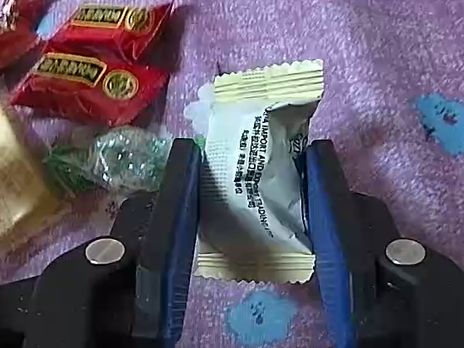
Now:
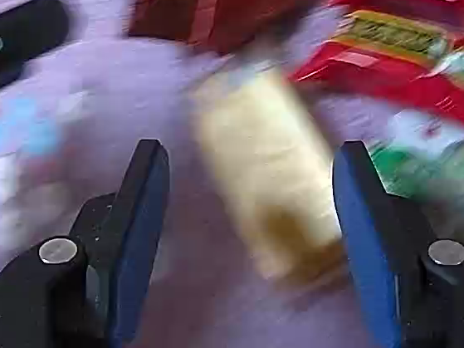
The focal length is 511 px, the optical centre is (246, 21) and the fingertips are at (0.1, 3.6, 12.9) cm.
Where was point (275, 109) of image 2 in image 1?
out of view
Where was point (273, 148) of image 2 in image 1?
out of view
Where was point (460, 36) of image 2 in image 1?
[113, 63]
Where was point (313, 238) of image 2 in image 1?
[14, 214]
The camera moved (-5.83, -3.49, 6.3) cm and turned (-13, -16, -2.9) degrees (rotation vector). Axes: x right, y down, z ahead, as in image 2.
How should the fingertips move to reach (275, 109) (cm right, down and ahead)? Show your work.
Match in image 1: out of view, so can't triangulate
Estimated depth ≈ 16.2 cm
Right of the camera = (x − centre x) × depth / focal length = (275 − 246) × 16.2 / 511 = 0.9 cm
Down from the camera = (y − centre y) × depth / focal length = (109 − 21) × 16.2 / 511 = 2.8 cm
From the fingertips = (right, down, depth) − fingertips = (0.9, 2.8, 16.2) − (0.1, 3.6, 12.9) = (0.8, -0.8, 3.3) cm
If I closed now, would that point be between the fingertips? no
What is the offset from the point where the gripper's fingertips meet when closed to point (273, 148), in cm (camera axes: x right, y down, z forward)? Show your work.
Match in image 1: out of view, so can't triangulate
Estimated depth ≈ 15.6 cm
Right of the camera = (x − centre x) × depth / focal length = (273 − 246) × 15.6 / 511 = 0.8 cm
Down from the camera = (y − centre y) × depth / focal length = (148 − 21) × 15.6 / 511 = 3.9 cm
From the fingertips = (right, down, depth) − fingertips = (0.8, 3.9, 15.6) − (0.1, 3.6, 12.9) = (0.7, 0.3, 2.7) cm
If I closed now, would that point be between the fingertips? no
